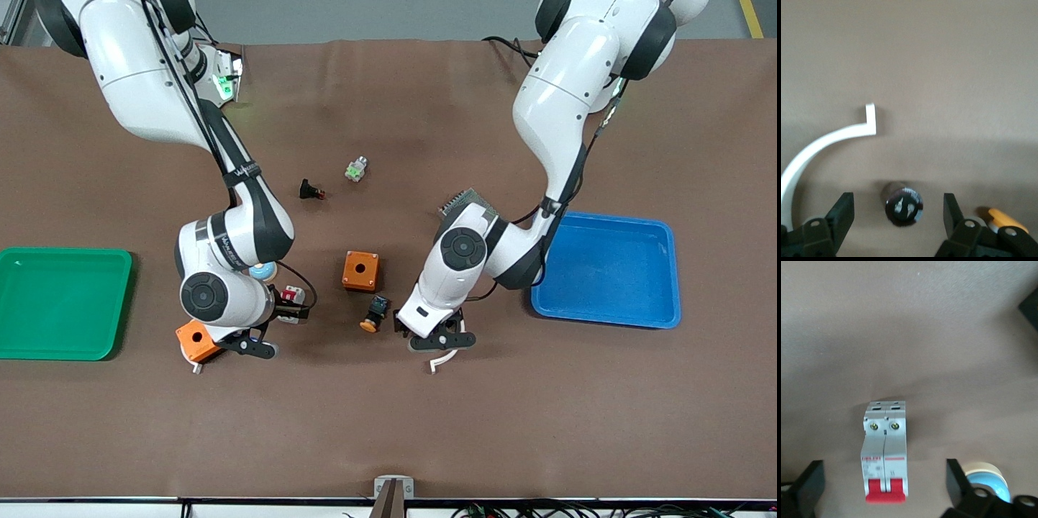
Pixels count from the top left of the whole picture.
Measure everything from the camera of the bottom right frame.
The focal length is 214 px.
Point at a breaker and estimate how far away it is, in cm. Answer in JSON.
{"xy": [886, 451], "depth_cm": 17.3}
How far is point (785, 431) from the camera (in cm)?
24.1
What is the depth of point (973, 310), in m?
0.188
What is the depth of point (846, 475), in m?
0.258
